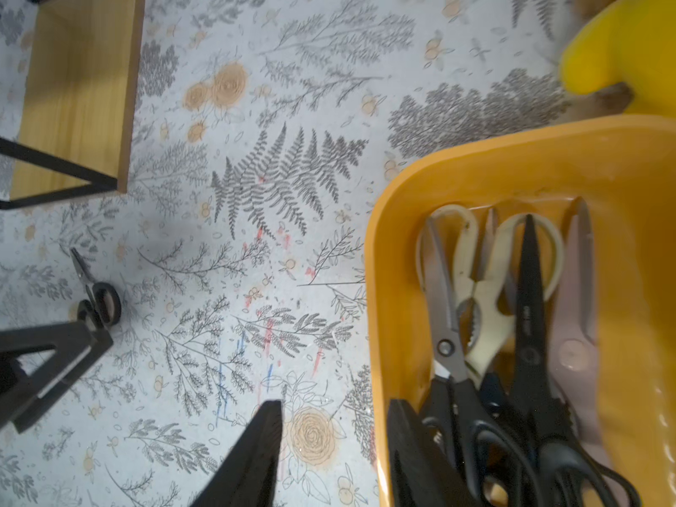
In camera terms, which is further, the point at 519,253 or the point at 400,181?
the point at 519,253

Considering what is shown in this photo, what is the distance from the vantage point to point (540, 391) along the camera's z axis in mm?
147

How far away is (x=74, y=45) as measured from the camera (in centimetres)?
35.8

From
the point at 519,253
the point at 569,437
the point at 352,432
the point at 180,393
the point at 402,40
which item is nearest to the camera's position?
the point at 569,437

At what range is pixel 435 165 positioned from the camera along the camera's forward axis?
0.499ft

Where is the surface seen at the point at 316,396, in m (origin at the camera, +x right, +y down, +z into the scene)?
(-0.017, 0.104, 0.221)

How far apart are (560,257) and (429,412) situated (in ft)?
0.364

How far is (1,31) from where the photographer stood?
43.4 cm

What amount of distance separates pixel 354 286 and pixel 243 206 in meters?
0.127

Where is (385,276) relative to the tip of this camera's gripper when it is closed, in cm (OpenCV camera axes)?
(2.8, -3.8, 7.0)

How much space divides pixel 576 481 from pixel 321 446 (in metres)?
0.152

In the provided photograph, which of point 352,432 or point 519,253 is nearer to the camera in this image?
point 519,253

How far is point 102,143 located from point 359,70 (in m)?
0.297

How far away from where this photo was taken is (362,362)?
21.3 centimetres

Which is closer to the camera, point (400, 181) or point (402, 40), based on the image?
point (400, 181)

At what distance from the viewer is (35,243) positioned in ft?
1.155

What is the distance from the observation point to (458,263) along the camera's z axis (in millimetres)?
182

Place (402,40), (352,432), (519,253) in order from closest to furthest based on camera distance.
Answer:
(519,253), (352,432), (402,40)

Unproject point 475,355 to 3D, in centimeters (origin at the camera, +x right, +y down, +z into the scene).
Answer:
(8.0, 5.5, 16.7)

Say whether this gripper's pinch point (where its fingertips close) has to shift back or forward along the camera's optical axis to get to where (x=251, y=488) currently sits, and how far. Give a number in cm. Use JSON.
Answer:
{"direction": "back", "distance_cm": 3.2}

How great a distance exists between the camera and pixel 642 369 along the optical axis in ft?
0.531

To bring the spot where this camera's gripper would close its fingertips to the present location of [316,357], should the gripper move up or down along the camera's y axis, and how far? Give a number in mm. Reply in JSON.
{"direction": "down", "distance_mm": 26}

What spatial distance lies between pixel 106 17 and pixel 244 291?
14.77 inches

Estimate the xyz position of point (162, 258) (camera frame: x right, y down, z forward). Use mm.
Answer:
(-178, 5, 286)

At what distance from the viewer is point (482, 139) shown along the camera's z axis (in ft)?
0.680

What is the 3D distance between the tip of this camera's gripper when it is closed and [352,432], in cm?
13.5

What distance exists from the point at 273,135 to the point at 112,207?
209 millimetres
